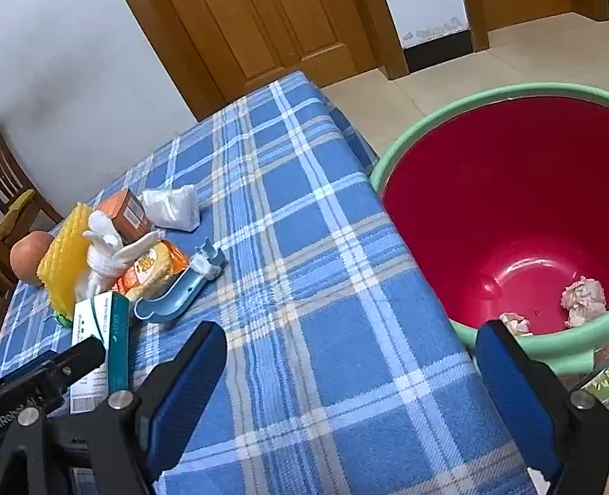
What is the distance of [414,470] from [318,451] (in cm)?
4.4

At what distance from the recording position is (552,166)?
30.1 cm

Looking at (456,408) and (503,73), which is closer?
(456,408)

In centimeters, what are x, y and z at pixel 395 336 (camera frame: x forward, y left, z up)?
(16.6, -4.2, -4.3)

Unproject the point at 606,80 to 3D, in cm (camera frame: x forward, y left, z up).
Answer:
(94.7, -115.8, 64.5)

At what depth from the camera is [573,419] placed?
0.192ft

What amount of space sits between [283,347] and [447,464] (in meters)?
0.10

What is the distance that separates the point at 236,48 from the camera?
1563 mm

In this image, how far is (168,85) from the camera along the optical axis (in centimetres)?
143.8

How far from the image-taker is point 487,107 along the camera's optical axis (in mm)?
289

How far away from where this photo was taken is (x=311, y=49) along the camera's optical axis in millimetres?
1596

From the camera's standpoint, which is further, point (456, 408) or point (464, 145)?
point (464, 145)

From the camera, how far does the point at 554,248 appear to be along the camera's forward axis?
0.38 metres

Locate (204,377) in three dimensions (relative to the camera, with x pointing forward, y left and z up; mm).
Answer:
(98, 29, -37)

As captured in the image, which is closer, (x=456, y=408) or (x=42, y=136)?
(x=456, y=408)

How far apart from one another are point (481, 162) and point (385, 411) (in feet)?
0.92

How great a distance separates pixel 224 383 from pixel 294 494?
0.248 ft

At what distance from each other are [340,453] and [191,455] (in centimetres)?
8.5

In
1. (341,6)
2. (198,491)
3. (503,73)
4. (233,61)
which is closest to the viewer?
(198,491)

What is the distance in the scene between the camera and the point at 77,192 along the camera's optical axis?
1741 millimetres

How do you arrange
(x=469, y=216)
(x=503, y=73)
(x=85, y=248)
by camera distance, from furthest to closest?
(x=503, y=73) > (x=469, y=216) > (x=85, y=248)

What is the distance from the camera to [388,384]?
15.3 cm

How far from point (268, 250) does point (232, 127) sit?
0.22 m
